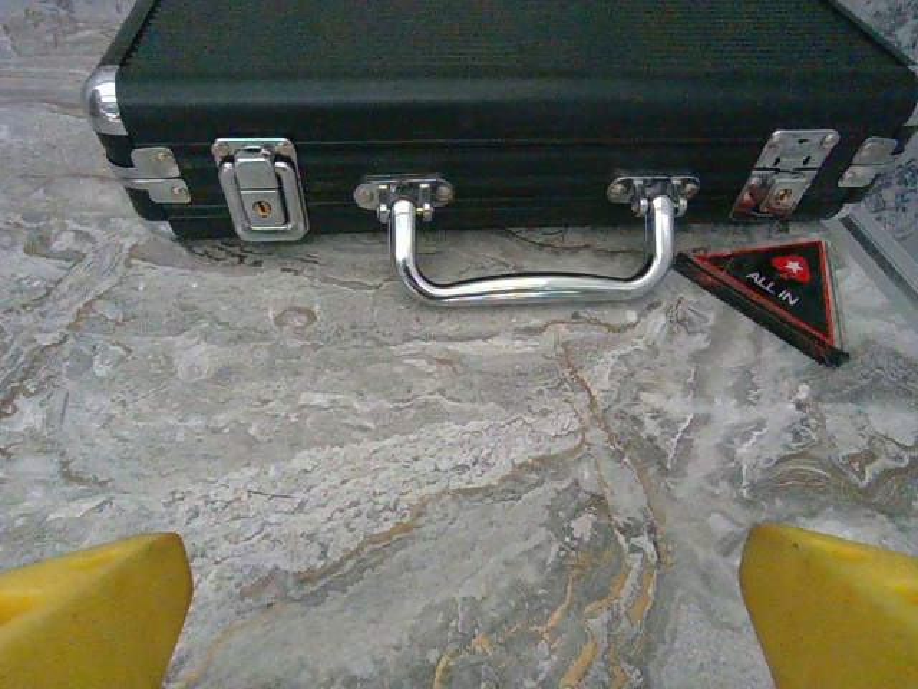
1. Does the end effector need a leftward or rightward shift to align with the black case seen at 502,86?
Right, that's it.
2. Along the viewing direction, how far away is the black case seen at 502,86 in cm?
Roughly 18.7 centimeters from the viewpoint.
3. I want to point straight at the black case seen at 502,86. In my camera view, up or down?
It's up.
